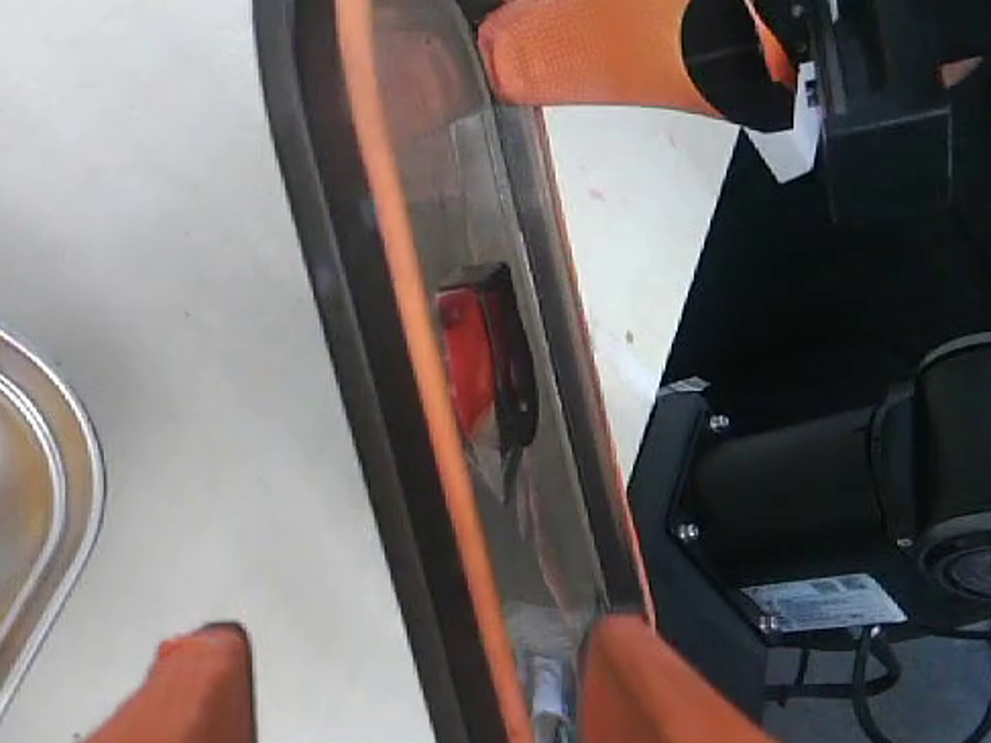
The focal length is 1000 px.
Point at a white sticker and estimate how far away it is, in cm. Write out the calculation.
Pixel: (810, 599)
Edges: (757, 610), (891, 597)
Size in the image = sqrt((891 - 757)^2 + (610 - 597)^2) = 135 px
Real size ≈ 6.2 cm
Distance = focal length * real size / size in the image = 1000 * 6.2 / 135 = 45.9 cm
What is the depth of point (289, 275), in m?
0.371
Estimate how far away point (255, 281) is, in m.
0.359
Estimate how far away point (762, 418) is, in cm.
50.9
